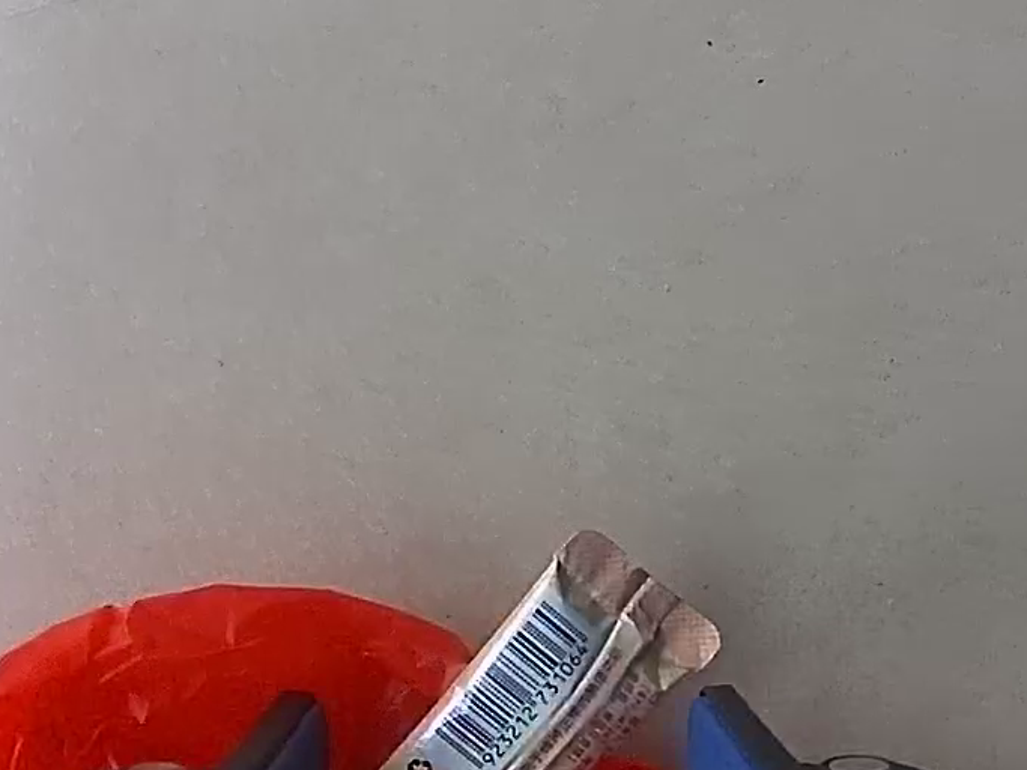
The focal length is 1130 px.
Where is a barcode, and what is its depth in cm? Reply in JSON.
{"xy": [548, 644], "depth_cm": 14.0}
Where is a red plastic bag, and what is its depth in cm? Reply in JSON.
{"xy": [163, 679], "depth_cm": 15.2}
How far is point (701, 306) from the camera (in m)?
0.197
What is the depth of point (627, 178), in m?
0.199
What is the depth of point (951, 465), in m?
0.193
